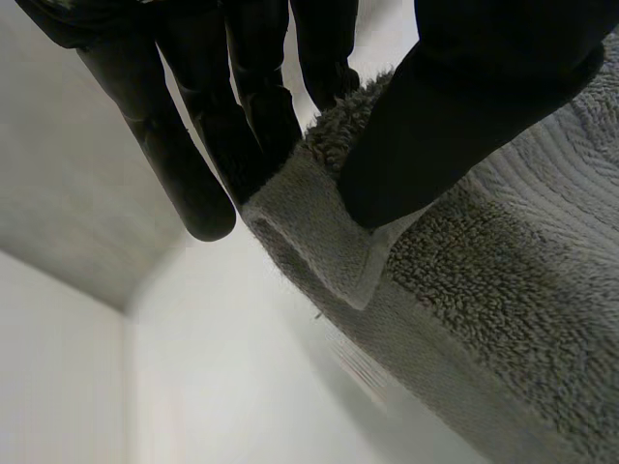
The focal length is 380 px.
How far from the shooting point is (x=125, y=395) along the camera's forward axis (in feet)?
1.450

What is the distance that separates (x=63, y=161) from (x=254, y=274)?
1.173ft

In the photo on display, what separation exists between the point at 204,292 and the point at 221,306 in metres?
0.054

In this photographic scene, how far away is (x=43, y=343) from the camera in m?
0.429

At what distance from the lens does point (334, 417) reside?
0.246m

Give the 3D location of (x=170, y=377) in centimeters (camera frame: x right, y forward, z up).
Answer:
(-14.7, 39.7, -15.0)

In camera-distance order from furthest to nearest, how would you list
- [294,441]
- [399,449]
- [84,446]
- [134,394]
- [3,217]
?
[3,217] → [134,394] → [84,446] → [294,441] → [399,449]

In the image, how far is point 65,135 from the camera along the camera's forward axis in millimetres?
533

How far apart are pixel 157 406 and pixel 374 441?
25.9 centimetres

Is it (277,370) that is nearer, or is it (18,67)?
(277,370)

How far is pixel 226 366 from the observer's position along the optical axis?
34.6 cm

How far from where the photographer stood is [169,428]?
34.9 centimetres

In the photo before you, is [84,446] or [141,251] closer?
[84,446]

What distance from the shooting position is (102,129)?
1.805ft

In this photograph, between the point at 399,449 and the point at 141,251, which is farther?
the point at 141,251

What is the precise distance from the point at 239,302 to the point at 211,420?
116 millimetres

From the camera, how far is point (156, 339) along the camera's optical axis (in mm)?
469

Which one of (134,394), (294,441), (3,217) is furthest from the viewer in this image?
(3,217)

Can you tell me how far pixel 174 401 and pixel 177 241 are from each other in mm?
311

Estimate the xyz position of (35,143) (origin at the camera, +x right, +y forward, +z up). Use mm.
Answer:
(-381, 521, 127)

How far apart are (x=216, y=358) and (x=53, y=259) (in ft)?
1.256

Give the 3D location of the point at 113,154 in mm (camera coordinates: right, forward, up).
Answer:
(-296, 567, 122)

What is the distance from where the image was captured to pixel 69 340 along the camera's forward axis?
0.466 metres
